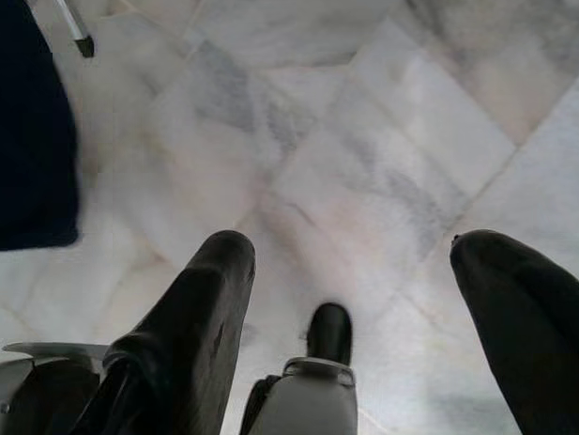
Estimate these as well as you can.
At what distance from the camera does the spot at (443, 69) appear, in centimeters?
63.2 cm.
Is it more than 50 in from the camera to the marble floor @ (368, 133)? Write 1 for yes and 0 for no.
0
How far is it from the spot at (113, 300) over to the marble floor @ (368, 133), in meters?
0.535 m.
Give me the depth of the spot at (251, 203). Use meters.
0.657 m.
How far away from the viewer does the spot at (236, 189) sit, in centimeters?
66.2 cm.
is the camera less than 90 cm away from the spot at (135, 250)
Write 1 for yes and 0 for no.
1
